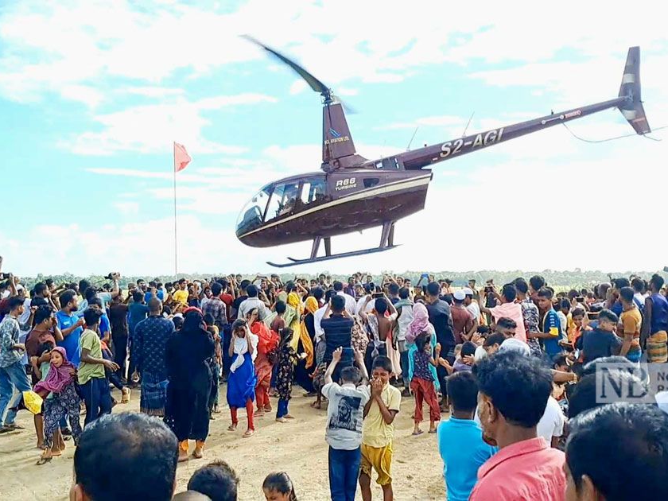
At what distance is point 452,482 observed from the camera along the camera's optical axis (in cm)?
308

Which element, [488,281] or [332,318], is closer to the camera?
[332,318]

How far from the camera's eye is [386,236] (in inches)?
646

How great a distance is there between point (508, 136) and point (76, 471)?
1584cm

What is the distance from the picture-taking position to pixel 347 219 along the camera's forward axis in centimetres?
1543

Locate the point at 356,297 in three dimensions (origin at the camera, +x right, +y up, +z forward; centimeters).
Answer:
(50, -101, 1292)

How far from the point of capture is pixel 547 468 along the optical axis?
1.96m

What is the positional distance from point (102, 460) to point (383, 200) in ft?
45.4

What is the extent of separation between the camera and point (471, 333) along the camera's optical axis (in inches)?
333

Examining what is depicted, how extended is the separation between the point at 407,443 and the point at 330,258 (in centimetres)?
919

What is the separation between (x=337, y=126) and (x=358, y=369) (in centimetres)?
1159

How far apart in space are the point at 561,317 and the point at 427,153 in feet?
26.8

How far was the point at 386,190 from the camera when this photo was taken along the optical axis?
15098mm

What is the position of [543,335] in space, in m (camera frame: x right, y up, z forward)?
(2.63, -1.06, 7.42)

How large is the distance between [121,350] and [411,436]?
18.6ft

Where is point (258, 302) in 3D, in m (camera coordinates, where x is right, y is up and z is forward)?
(-1.13, -0.78, 8.91)

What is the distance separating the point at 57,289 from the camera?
1121 cm

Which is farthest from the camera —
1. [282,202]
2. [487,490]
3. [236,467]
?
[282,202]

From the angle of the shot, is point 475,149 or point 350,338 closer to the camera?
point 350,338

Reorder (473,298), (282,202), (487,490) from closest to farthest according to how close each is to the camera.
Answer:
(487,490) < (473,298) < (282,202)

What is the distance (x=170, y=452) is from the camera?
70.3 inches

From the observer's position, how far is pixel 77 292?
380 inches

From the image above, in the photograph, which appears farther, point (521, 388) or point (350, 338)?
point (350, 338)
